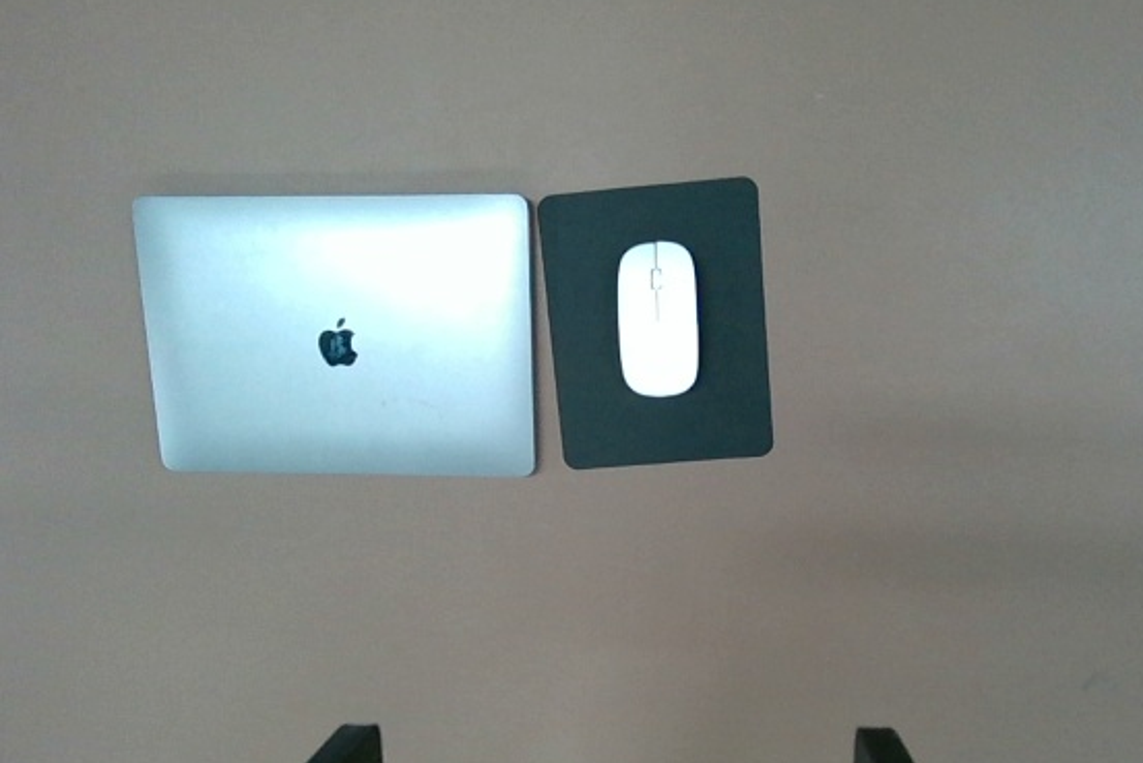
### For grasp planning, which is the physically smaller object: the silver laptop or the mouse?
The mouse.

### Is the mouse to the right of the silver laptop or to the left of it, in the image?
Right.

